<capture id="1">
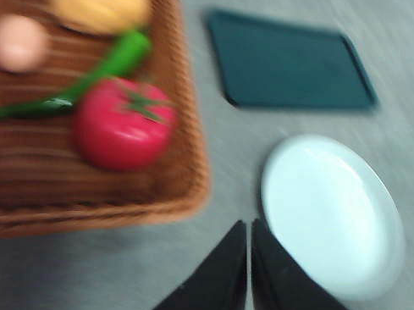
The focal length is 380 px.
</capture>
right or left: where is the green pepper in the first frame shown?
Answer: Left
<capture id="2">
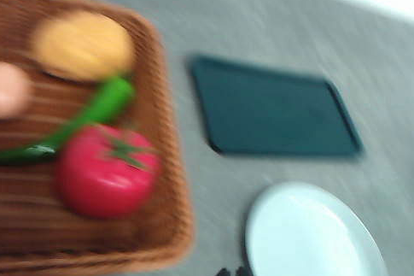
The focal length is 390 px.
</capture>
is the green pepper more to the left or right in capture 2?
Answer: Left
